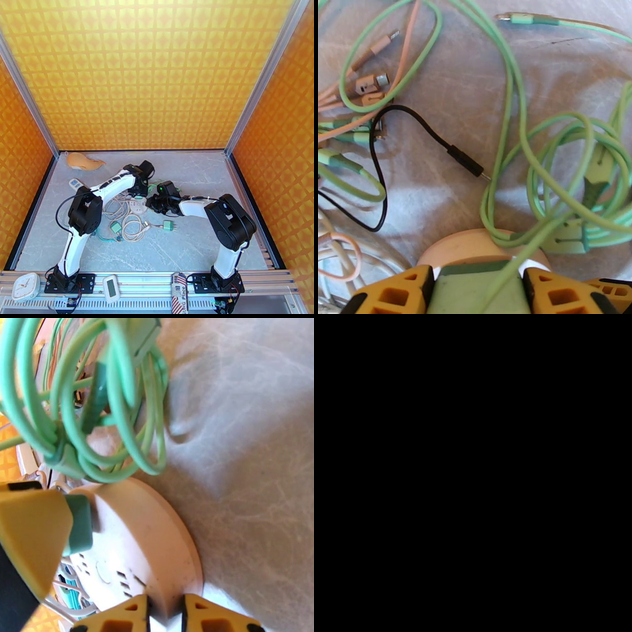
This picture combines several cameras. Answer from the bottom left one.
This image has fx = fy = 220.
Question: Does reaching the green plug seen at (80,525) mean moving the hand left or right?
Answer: Left

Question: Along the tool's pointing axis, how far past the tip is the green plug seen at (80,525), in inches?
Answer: 0.7 inches

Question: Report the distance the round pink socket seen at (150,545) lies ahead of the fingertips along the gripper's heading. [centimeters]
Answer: 0.7 centimeters

